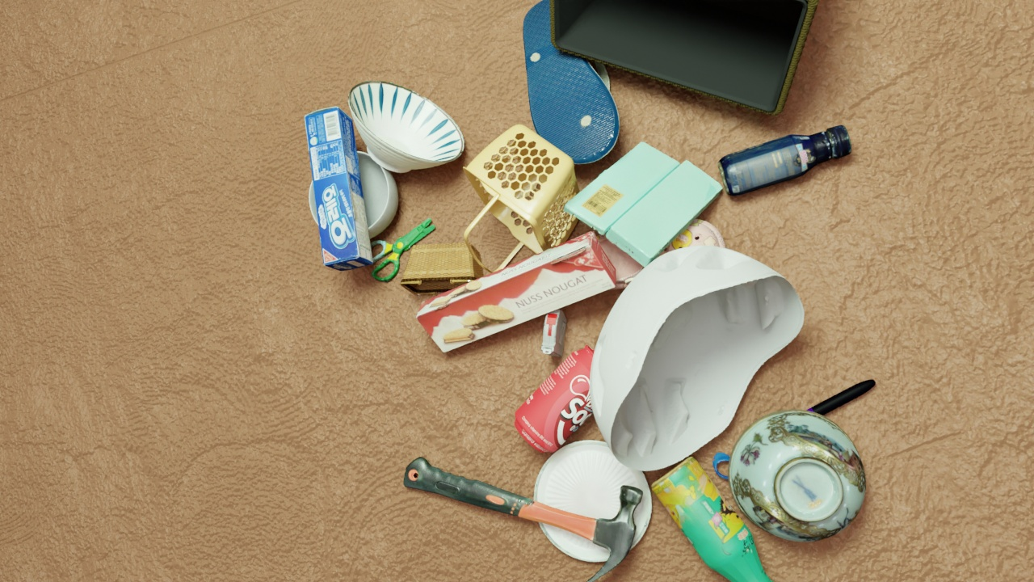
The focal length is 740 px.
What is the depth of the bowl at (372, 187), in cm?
111.1
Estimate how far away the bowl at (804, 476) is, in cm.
87.3
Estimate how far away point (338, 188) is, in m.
1.022
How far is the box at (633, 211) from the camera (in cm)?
96.4
